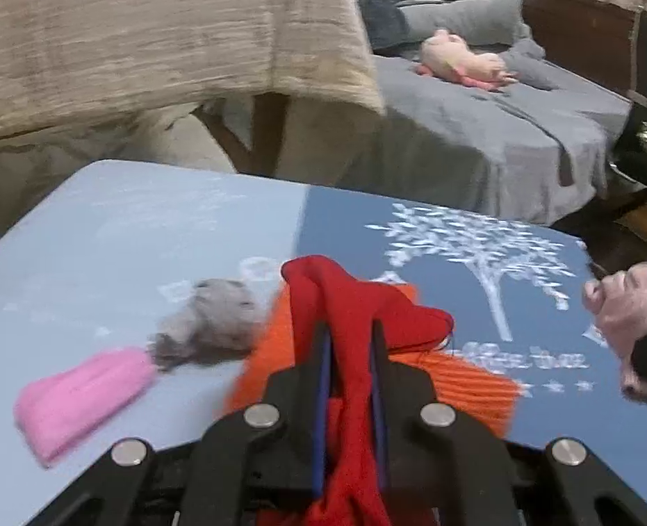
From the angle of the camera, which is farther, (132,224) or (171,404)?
(132,224)

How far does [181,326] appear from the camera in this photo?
0.23 meters

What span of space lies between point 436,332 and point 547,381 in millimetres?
189

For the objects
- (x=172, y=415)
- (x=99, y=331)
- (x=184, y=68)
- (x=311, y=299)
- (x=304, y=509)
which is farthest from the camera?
(x=184, y=68)

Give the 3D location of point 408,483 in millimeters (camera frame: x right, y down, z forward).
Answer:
(14, 39, 67)

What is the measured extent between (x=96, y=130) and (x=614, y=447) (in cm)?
205.5

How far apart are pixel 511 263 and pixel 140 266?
33.1cm

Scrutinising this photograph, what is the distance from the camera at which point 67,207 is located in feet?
1.22

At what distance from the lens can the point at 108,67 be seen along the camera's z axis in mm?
475

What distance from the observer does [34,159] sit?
1463 millimetres

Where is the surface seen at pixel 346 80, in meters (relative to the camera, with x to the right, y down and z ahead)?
(0.033, -0.274, 0.604)

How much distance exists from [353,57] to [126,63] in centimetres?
33.3

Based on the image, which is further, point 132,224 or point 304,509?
point 132,224

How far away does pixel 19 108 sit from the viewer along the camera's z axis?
436 mm

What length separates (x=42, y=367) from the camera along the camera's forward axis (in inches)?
9.01

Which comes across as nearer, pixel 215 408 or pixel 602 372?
pixel 215 408

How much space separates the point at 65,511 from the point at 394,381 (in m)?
0.07

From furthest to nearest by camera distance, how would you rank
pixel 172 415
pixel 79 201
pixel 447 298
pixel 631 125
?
pixel 631 125 > pixel 79 201 > pixel 447 298 > pixel 172 415

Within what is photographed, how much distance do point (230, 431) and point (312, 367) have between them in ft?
0.09

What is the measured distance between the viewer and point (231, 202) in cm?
40.9

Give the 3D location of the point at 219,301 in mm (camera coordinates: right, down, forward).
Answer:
(-60, 23, 243)

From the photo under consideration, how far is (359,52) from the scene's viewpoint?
0.59 metres

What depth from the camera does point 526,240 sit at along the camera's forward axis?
0.41 m
